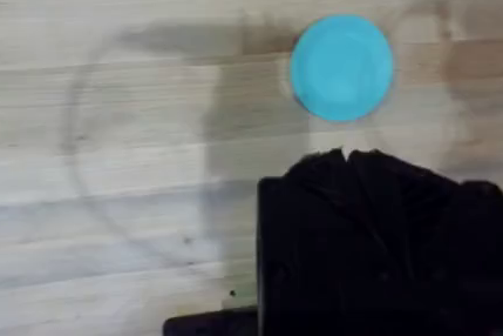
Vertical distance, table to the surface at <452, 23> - 0mm.
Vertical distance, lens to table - 466mm.
